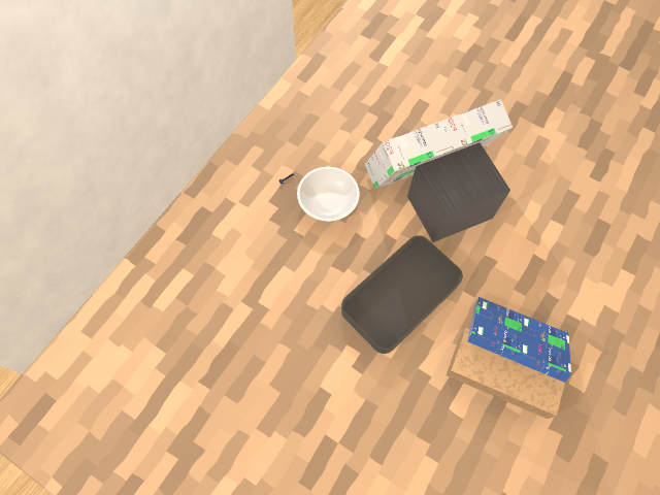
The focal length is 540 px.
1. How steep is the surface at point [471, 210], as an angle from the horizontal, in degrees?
89
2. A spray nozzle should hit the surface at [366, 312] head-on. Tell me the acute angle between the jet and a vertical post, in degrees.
0
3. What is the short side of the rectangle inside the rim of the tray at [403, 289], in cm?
7.7
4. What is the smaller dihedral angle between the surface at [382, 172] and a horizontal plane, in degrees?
90
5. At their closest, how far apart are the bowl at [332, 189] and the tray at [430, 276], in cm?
7.5
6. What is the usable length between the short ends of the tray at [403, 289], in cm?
13.7
